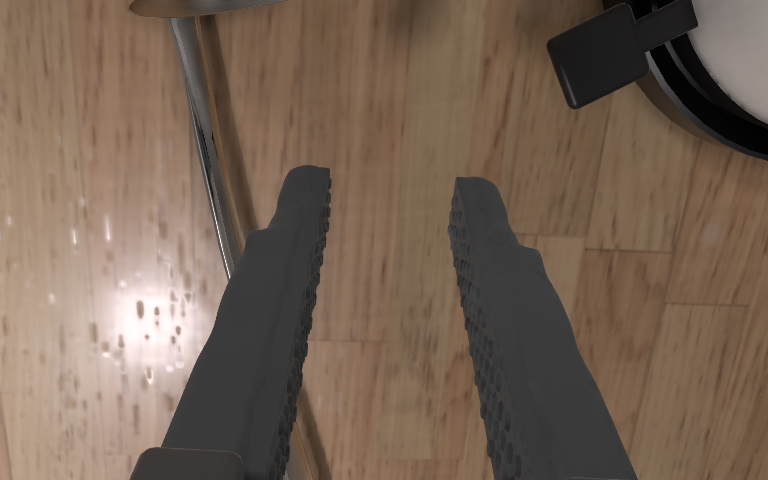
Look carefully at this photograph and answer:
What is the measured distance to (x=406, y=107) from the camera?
0.806ft

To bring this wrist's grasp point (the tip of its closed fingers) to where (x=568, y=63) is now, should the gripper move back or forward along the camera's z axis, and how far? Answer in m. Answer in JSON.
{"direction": "forward", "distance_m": 0.037}

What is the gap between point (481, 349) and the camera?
11.5cm

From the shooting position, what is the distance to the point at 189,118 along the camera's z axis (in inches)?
9.46

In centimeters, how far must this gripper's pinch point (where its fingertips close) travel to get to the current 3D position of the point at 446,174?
9.3

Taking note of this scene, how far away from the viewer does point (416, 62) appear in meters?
0.24

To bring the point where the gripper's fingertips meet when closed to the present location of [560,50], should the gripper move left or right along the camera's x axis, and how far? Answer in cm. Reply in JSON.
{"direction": "right", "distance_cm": 5.6}

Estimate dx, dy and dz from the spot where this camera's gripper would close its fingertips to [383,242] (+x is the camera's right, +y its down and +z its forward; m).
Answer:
(-0.002, 0.012, 0.095)

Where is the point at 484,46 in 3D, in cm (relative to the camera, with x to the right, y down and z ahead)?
(3.9, -7.6, 24.1)

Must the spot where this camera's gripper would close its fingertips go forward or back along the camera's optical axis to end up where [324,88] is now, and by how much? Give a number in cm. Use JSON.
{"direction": "forward", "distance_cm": 7.3}

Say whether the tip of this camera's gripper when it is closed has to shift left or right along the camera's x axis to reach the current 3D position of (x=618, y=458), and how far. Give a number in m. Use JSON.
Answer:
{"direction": "right", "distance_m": 0.029}

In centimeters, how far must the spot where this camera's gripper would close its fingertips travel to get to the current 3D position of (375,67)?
9.2

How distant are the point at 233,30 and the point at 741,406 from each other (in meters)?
0.29

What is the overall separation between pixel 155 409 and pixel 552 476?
240 millimetres

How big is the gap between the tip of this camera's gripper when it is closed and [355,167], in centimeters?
8.7

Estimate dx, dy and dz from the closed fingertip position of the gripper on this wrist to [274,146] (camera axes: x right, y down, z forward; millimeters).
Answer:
(-46, -26, 78)

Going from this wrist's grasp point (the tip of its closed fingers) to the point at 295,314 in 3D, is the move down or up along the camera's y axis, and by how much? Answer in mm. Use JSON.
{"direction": "down", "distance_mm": 24}

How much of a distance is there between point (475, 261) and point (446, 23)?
5.53 inches

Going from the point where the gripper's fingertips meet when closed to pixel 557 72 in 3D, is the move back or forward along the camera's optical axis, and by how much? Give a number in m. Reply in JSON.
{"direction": "forward", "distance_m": 0.040}

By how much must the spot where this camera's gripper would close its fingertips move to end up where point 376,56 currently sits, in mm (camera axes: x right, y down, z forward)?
(-5, -60, 71)
